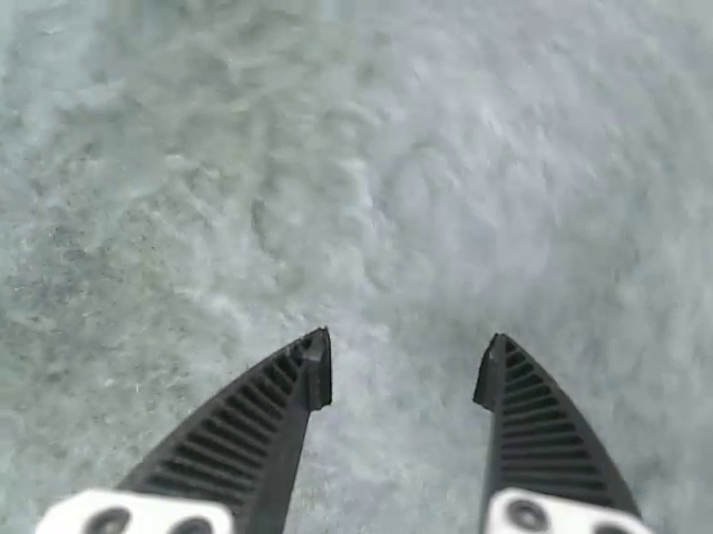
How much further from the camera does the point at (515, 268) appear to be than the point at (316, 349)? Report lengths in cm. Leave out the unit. 8.6
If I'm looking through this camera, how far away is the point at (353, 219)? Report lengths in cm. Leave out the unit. 20.3
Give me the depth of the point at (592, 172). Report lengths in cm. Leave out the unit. 21.3
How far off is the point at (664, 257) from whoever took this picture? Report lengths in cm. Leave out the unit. 21.5
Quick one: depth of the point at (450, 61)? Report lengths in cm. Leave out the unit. 21.0
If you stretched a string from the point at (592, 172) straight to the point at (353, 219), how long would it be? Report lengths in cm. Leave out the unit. 10.3
